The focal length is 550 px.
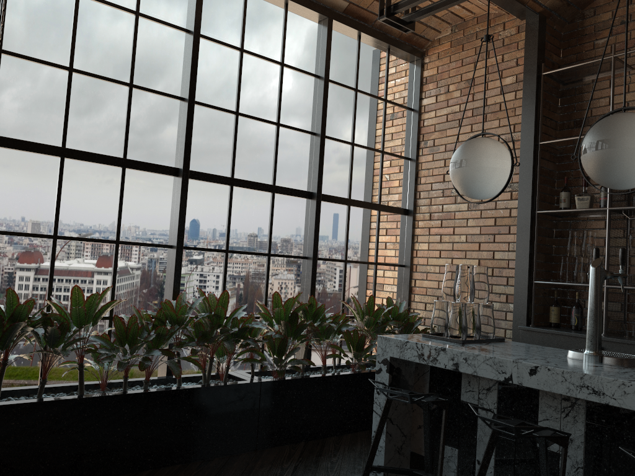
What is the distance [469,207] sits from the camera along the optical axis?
4.95 m

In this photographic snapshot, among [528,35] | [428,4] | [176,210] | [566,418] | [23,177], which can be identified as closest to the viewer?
[566,418]

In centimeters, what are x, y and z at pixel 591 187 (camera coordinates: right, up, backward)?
(225, 42, -452)

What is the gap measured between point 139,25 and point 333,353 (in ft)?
9.17

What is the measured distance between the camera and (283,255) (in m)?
4.54

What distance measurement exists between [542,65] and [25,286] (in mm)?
4206

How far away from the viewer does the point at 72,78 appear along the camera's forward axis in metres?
3.52

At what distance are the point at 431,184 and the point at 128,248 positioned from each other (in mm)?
2928

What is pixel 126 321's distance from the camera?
372 centimetres

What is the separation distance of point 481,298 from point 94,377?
8.19 feet

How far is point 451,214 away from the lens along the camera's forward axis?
16.8 ft

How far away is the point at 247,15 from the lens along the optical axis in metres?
4.34

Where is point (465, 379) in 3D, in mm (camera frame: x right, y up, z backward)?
(754, -722, -2802)

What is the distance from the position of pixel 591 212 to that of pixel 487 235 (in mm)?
837

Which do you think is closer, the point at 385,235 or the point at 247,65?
the point at 247,65

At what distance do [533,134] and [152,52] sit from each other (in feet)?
9.96

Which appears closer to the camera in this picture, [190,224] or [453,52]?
[190,224]

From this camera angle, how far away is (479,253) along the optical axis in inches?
190

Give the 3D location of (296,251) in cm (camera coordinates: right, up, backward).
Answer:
(-17, -11, -463)

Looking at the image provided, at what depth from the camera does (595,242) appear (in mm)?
4321

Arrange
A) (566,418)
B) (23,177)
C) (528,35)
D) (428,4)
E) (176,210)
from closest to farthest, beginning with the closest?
(566,418) → (23,177) → (176,210) → (528,35) → (428,4)

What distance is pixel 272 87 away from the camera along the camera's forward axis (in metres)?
4.49

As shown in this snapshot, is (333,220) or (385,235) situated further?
(385,235)
